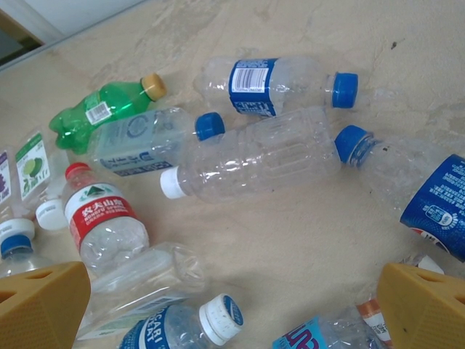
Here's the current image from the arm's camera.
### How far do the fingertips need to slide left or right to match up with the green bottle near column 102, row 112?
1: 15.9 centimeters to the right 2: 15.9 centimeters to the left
2

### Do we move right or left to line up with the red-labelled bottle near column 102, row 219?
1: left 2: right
1

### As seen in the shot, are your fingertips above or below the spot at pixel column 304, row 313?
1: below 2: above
2

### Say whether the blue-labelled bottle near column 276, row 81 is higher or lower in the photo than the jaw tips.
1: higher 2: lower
1

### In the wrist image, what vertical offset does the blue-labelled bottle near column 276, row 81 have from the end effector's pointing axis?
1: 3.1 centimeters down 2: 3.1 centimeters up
2

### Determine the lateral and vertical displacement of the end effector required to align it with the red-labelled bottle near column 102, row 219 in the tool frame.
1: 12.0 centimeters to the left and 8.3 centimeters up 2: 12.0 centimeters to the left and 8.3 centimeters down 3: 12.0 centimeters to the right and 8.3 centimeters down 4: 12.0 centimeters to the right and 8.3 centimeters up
2

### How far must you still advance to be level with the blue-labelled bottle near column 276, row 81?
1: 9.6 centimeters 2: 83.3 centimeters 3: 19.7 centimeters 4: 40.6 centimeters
3

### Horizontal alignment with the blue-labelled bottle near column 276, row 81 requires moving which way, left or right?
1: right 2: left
1

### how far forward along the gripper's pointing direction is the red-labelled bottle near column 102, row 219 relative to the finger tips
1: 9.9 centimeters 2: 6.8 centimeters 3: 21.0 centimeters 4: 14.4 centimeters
4

